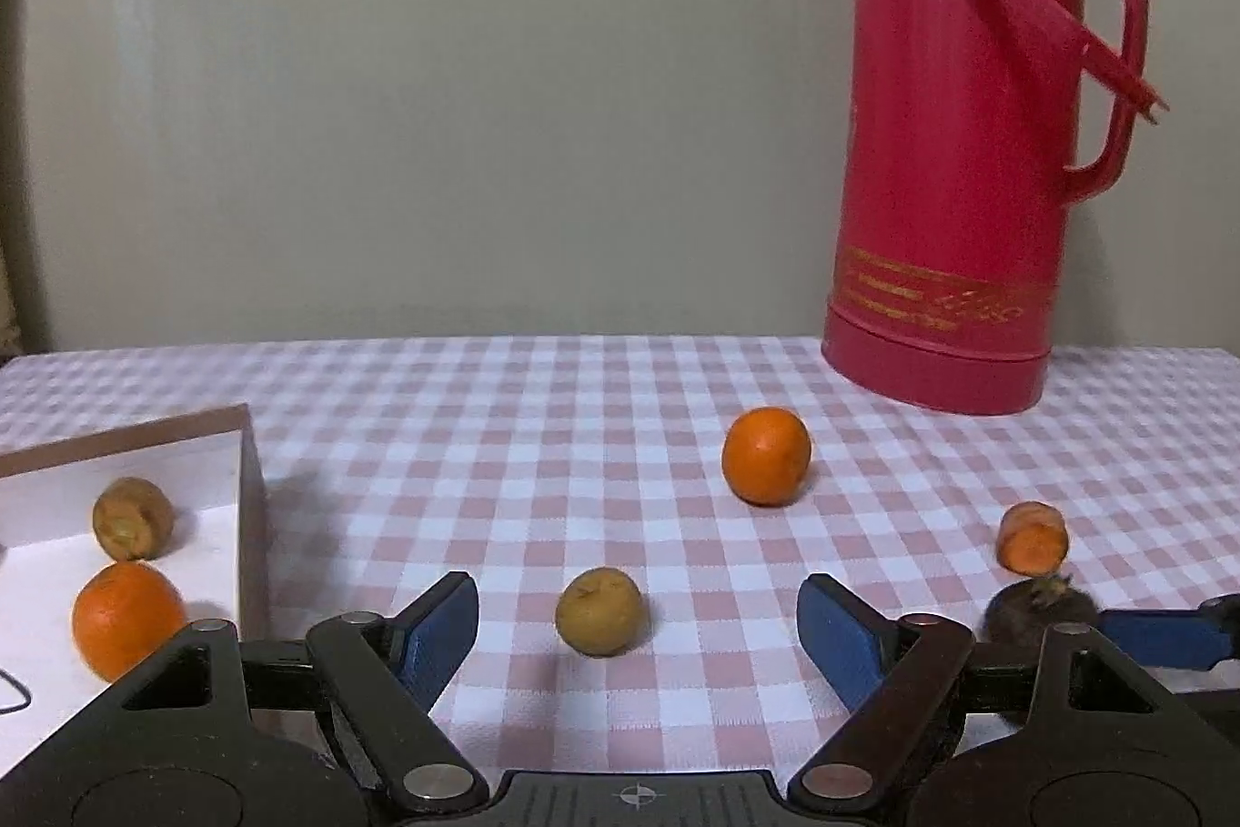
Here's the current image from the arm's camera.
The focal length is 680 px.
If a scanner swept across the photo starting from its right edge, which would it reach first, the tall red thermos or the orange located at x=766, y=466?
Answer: The tall red thermos.
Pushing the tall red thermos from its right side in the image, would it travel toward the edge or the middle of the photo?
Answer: The middle.
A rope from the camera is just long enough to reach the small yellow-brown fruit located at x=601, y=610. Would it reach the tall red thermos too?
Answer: No.
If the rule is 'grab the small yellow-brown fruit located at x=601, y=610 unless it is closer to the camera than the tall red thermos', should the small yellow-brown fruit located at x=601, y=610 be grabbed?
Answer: No.
